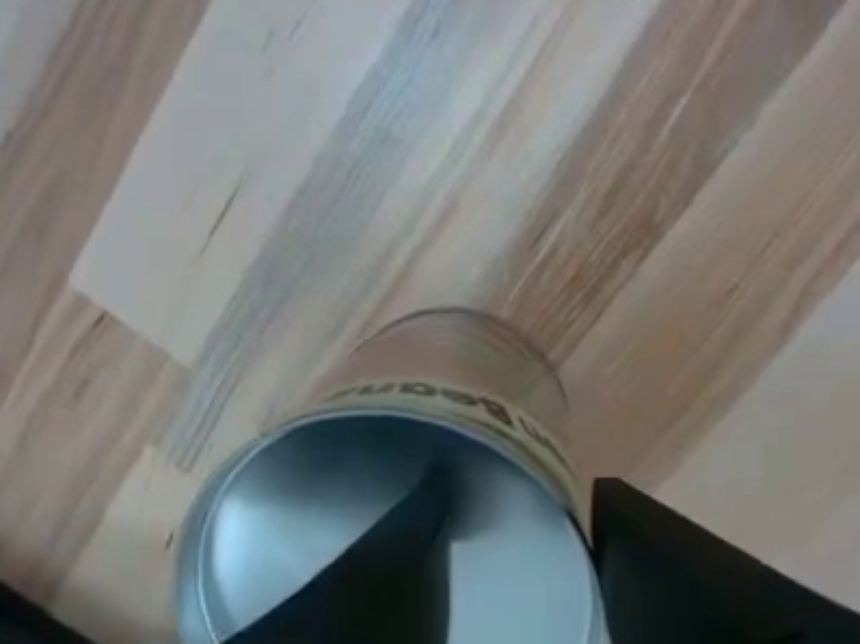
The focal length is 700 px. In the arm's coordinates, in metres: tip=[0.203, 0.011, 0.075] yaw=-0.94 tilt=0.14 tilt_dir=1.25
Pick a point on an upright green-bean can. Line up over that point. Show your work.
Upright green-bean can: at (500, 578)
Going straight down, the gripper lands at: (521, 510)
Gap right in the picture ≈ -0.003 m
Gap up in the picture ≈ -0.008 m
Picture right, in the arm's axes = (cos(yaw), sin(yaw)) = (cos(-0.94), sin(-0.94)) = (0.590, -0.808)
Picture up, in the arm's axes = (-sin(yaw), cos(yaw)) = (0.808, 0.590)
Move = gap right · picture right + gap up · picture up = -0.003 · (0.590, -0.808) + (-0.008) · (0.808, 0.590) = (-0.008, -0.002) m
New position = tip + move = (0.203, 0.011) + (-0.008, -0.002) = (0.195, 0.009) m
Length of the move = √((-0.008)² + (-0.002)²) = 0.008 m
Already lined up (within 0.02 m)? 0.008 < 0.02, so yes
